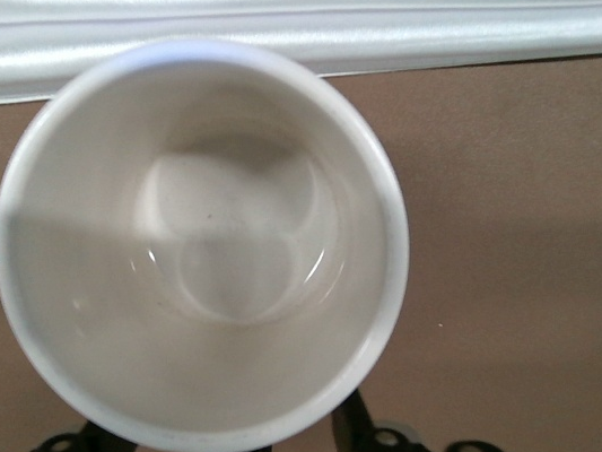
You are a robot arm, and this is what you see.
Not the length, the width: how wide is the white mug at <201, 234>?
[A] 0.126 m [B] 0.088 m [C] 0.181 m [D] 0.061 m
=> B
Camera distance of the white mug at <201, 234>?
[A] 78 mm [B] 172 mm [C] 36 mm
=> B
